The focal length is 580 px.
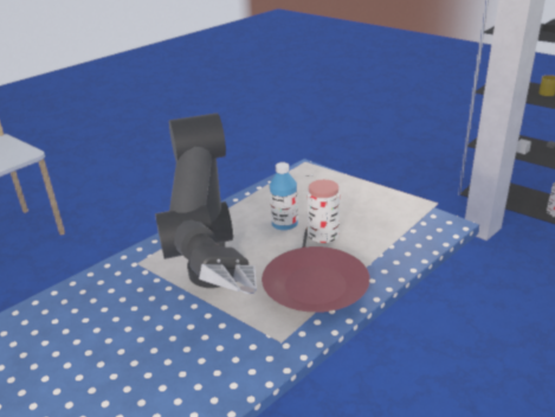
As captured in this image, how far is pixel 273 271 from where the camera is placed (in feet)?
4.218

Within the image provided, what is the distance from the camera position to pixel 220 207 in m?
1.220

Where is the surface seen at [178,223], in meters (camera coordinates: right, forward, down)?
(-0.178, 1.041, 0.027)

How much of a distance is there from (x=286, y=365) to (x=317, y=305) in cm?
17.5

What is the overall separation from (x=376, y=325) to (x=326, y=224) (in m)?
1.101

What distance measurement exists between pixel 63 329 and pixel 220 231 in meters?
0.377

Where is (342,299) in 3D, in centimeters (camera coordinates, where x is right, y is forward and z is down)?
(13.5, 120.7, 18.9)

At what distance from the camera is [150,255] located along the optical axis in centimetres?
139.1

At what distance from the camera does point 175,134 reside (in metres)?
1.084

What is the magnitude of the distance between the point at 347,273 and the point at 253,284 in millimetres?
437

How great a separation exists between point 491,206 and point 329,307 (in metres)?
1.799

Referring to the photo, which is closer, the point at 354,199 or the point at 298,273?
the point at 298,273

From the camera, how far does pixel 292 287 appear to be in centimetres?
125.5

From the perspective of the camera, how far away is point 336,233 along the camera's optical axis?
1398mm

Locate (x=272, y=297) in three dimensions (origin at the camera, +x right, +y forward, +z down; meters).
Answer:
(-0.010, 1.194, 0.184)

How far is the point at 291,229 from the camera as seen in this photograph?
146.3 centimetres

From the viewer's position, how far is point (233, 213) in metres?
1.540

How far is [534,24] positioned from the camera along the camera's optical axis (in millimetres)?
2361

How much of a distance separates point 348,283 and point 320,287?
6.2 cm
